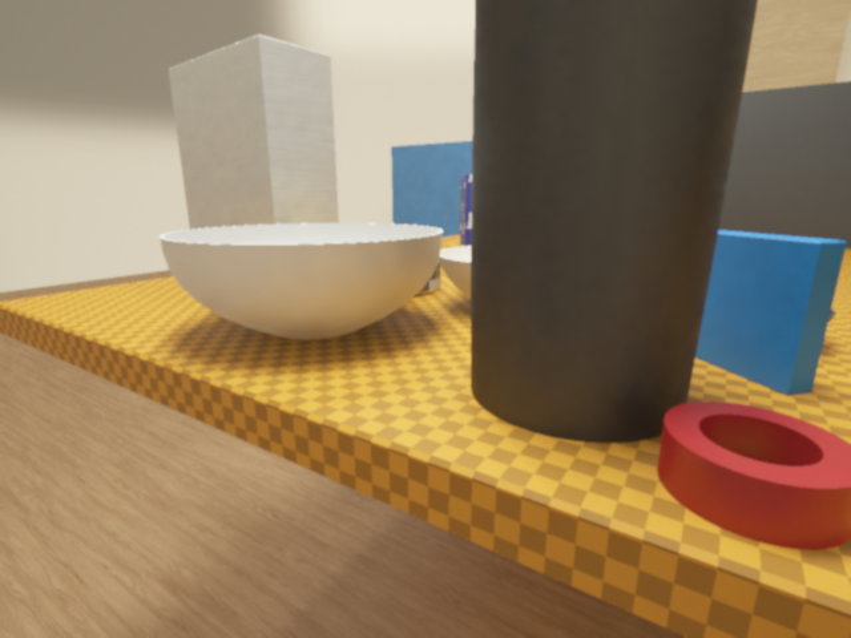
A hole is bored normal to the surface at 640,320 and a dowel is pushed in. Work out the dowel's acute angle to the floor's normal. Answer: 89°
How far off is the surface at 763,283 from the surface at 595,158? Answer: 14cm
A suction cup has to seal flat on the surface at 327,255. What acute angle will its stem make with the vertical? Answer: 87°
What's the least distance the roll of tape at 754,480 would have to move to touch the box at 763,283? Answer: 7cm
